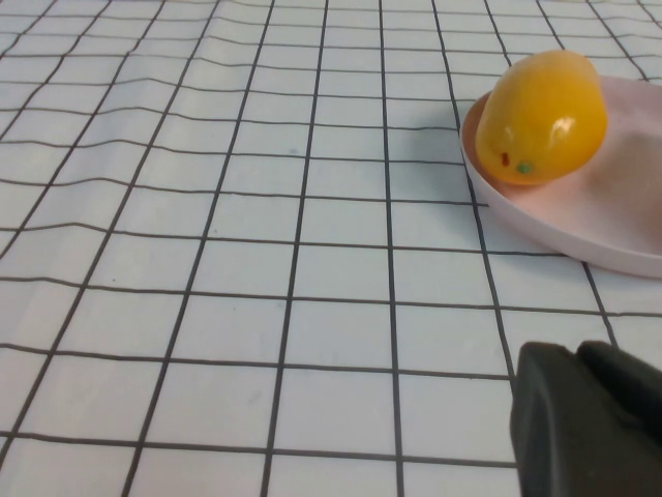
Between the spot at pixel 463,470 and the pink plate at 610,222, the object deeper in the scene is the pink plate at 610,222.
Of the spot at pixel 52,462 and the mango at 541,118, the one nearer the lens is the spot at pixel 52,462.
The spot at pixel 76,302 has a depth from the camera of 0.28 meters.
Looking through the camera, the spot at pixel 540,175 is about 0.31 meters away.
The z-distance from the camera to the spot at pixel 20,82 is 0.43 meters.
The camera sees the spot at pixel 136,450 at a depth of 0.23 meters.
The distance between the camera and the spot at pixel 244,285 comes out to 0.29 meters.
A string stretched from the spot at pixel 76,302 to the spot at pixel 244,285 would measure 0.07 meters.
